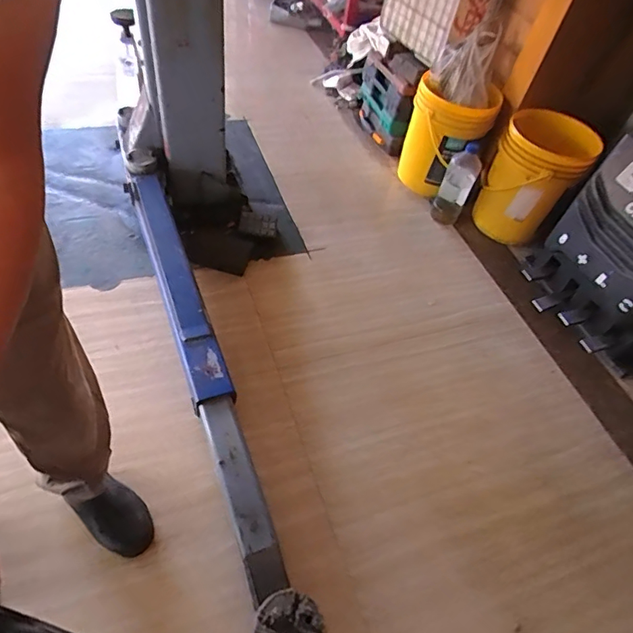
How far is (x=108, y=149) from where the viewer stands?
159.5 cm

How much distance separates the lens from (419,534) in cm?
98.8

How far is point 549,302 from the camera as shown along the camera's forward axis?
145.5 centimetres

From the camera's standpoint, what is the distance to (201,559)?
0.924 metres

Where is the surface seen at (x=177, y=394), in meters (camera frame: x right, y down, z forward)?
(-0.337, 0.189, 1.126)

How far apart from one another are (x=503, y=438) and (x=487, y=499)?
158 millimetres

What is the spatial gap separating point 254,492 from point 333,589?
0.251 meters

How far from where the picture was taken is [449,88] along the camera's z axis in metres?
1.468

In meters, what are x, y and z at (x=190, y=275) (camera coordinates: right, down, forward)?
(-0.323, -0.105, 1.188)

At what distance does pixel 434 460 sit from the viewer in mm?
1091

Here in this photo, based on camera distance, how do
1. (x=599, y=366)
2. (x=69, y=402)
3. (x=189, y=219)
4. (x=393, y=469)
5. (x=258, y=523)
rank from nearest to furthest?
1. (x=69, y=402)
2. (x=258, y=523)
3. (x=393, y=469)
4. (x=599, y=366)
5. (x=189, y=219)

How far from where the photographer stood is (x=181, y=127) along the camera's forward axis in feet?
4.116

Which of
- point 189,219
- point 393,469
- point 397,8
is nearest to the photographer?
point 393,469

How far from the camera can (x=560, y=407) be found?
3.923 feet

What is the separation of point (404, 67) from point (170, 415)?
4.528 ft

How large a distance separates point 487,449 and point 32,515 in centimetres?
97.4

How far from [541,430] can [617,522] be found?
0.242m

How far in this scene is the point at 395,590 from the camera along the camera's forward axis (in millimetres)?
927

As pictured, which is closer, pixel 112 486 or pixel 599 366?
pixel 112 486

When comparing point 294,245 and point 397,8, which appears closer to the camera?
point 294,245

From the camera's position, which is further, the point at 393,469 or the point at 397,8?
the point at 397,8

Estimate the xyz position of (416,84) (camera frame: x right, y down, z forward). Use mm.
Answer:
(334, -774, 1546)

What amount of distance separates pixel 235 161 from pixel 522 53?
99.4 centimetres
